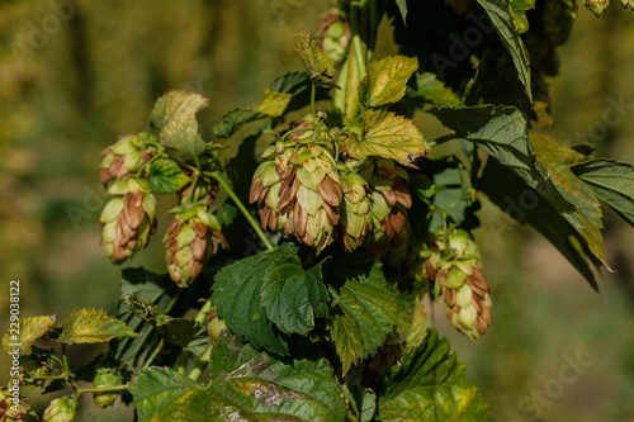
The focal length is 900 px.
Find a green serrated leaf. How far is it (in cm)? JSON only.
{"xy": [571, 190], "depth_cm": 34.2}
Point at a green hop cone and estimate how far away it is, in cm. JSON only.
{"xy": [298, 191], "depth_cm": 31.5}
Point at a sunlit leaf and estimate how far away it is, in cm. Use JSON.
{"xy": [362, 317], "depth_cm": 34.5}
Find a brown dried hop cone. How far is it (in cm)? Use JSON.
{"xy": [463, 284], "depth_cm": 38.0}
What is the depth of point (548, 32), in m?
0.413
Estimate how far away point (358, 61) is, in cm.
39.2
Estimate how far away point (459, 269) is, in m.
0.380
